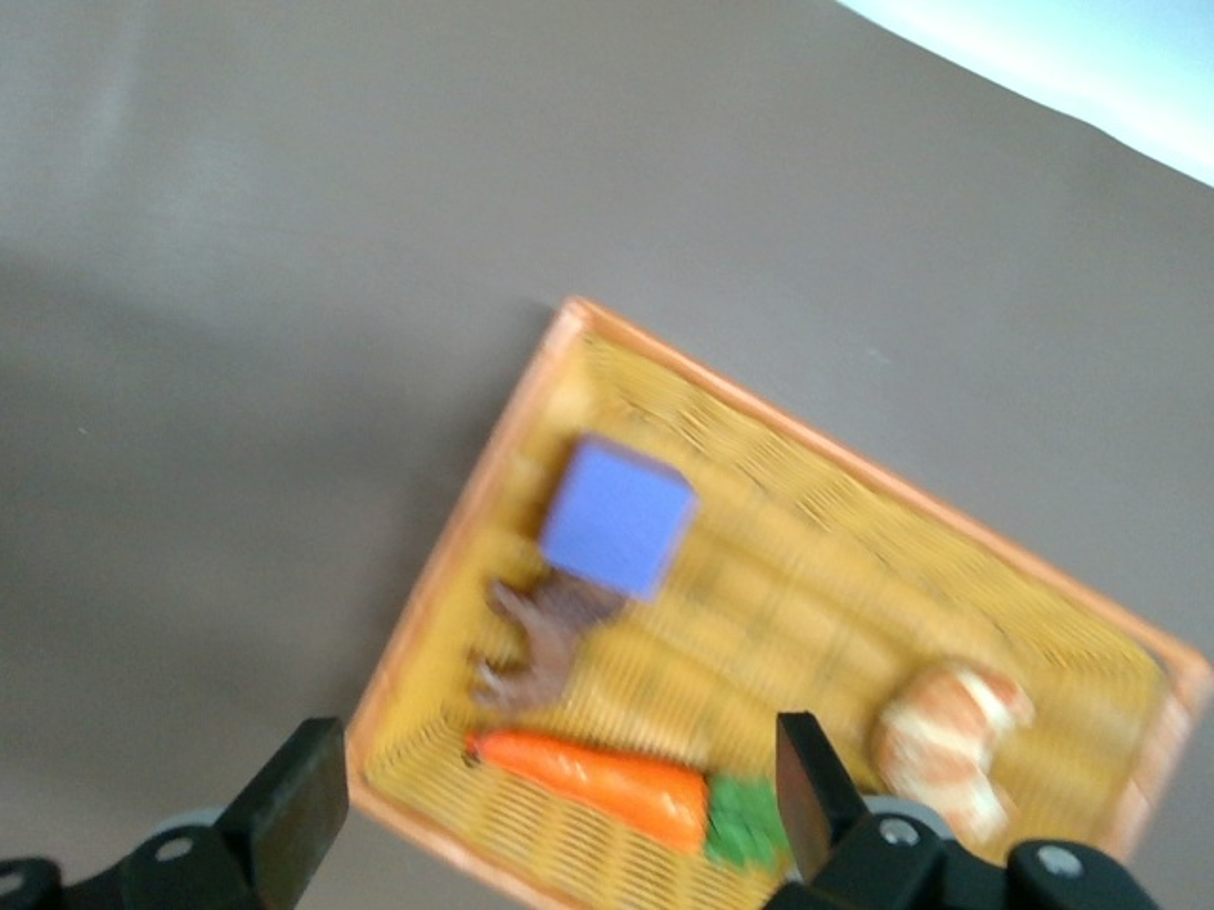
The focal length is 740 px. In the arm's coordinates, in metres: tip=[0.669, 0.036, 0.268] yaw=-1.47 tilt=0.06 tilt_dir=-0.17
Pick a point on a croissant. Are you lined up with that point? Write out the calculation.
Croissant: at (949, 740)
Going straight down, the gripper lands at: (580, 555)
Gap right in the picture ≈ 0.199 m
Gap up in the picture ≈ -0.111 m
Picture right, in the arm's axes = (cos(yaw), sin(yaw)) = (cos(-1.47), sin(-1.47)) = (0.101, -0.995)
Picture up, in the arm's axes = (-sin(yaw), cos(yaw)) = (0.995, 0.101)
Move = gap right × picture right + gap up × picture up = 0.199 × (0.101, -0.995) + (-0.111) × (0.995, 0.101) = (-0.090, -0.209) m
Target = tip + move = (0.669, 0.036) + (-0.090, -0.209) = (0.579, -0.173) m
Distance to move = √((-0.090)² + (-0.209)²) = 0.228 m
Lined up (within 0.02 m)? 0.228 ≥ 0.02, so no
